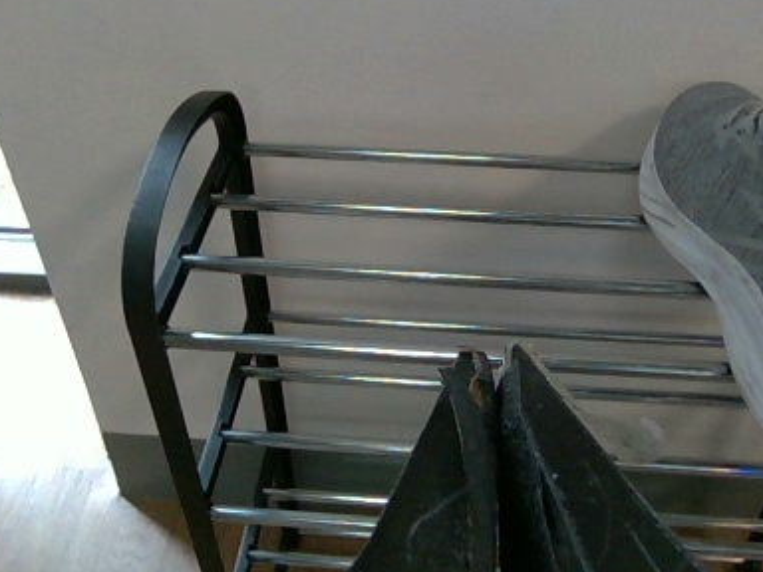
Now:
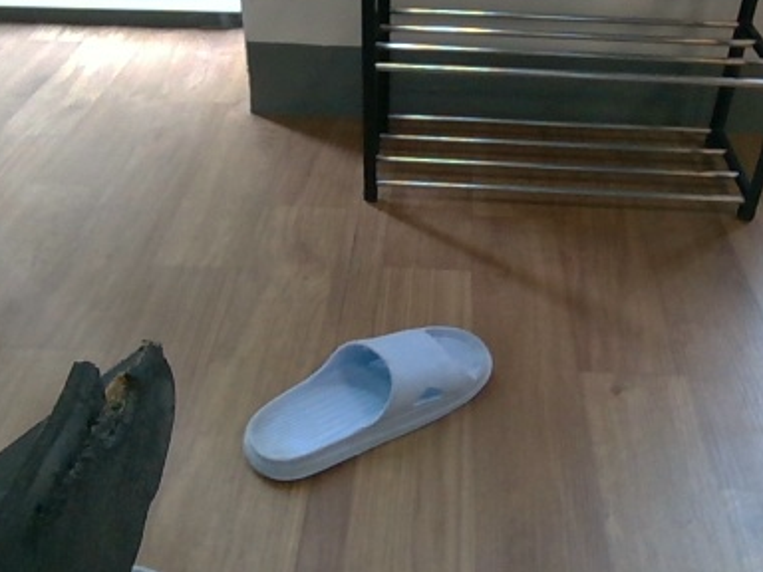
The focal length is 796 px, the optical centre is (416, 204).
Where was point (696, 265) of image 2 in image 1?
hidden
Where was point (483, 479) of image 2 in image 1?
hidden
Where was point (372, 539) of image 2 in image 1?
out of view
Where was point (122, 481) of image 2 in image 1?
on the gripper
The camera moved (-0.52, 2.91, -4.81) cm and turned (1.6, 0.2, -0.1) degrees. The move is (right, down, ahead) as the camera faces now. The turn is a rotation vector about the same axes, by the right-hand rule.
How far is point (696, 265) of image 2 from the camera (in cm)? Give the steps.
Match in image 1: hidden, so can't triangulate
Depth by eye ~ 93.1 cm
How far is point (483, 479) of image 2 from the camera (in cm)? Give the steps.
Match in image 1: hidden, so can't triangulate
Depth by eye ~ 68.5 cm
